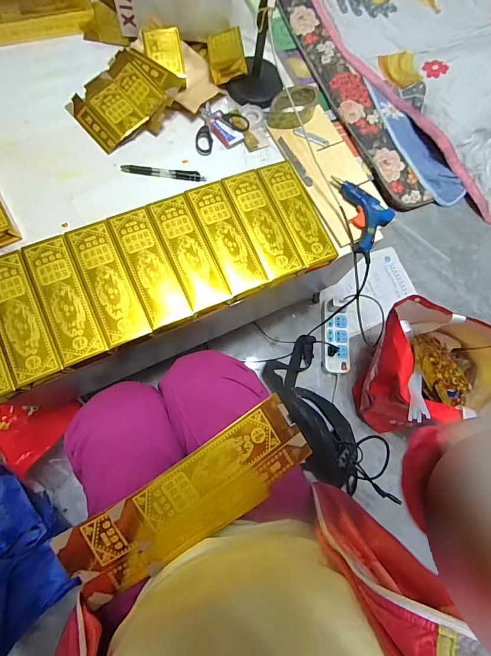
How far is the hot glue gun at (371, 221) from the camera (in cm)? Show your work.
Endpoints: (332, 177), (392, 221)
Physical size ≈ 13.2 cm
Size in the image = √((392 - 332)² + (221 - 177)²) = 74 px
Focal length ≈ 340 px
Depth = focal length × physical size / size in the image = 340 × 13.2 / 74 = 60.6 cm
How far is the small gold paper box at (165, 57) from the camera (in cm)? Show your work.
Endpoints: (174, 27), (184, 86)
Physical size ≈ 10.8 cm
Size in the image = √((184 - 174)² + (86 - 27)²) = 60 px
Depth = focal length × physical size / size in the image = 340 × 10.8 / 60 = 61.2 cm
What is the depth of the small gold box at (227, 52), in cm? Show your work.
Endpoints: (221, 32), (230, 80)
Physical size ≈ 9.4 cm
Size in the image = √((230 - 221)² + (80 - 32)²) = 49 px
Depth = focal length × physical size / size in the image = 340 × 9.4 / 49 = 65.2 cm
